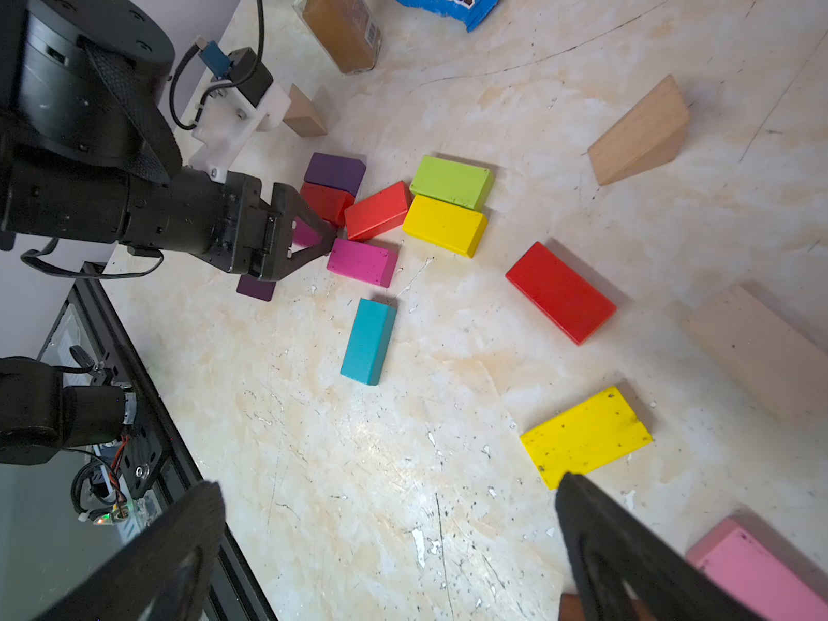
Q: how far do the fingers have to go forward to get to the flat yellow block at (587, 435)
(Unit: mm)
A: 82 mm
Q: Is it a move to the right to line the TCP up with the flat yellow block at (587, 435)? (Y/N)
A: Y
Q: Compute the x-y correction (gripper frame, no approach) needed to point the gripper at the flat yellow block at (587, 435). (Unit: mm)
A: 112 mm right, 65 mm down
